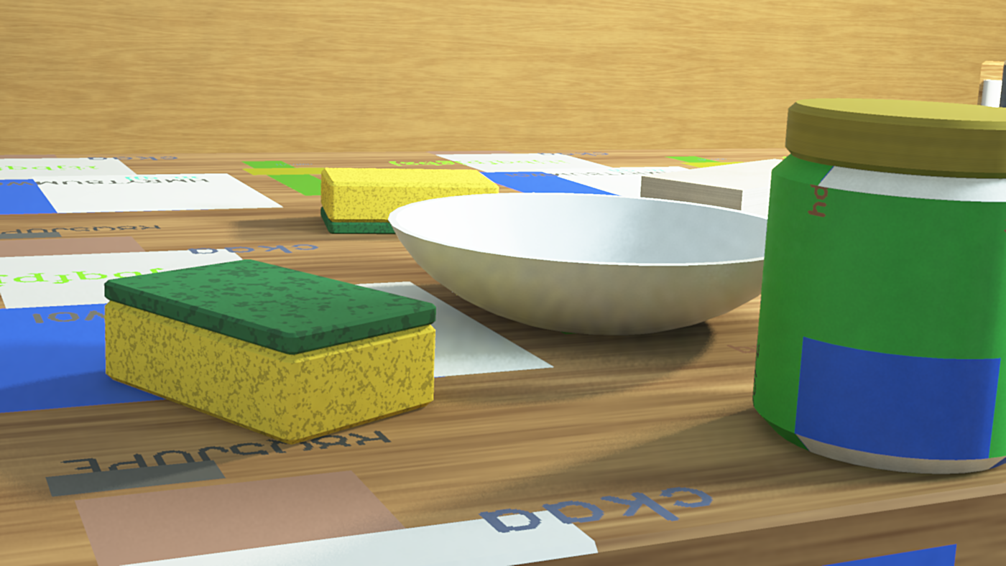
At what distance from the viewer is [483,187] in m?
0.697

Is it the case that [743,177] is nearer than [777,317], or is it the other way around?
[777,317]

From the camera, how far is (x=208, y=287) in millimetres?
411

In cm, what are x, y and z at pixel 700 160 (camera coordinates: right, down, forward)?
(15.7, -9.8, 108.0)

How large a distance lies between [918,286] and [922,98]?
3491 mm

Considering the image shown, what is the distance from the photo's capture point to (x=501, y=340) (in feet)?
1.605

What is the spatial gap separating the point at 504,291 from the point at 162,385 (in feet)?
0.423

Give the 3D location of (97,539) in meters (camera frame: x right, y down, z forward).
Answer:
(-0.090, 0.057, 0.301)

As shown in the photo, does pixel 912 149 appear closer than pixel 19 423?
Yes

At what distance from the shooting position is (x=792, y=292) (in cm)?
37.4

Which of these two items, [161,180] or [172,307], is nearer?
[172,307]

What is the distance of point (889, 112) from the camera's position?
363 mm

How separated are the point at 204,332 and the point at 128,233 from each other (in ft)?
0.986

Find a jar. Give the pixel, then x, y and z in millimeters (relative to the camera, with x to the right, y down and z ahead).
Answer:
[887, 285], at (100, 1, 354)

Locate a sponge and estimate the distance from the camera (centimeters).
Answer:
[271, 347], 36.5 centimeters

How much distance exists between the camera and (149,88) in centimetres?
300.1

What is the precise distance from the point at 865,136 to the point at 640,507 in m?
0.113

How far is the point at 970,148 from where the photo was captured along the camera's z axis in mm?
346

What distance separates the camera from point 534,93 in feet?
10.805
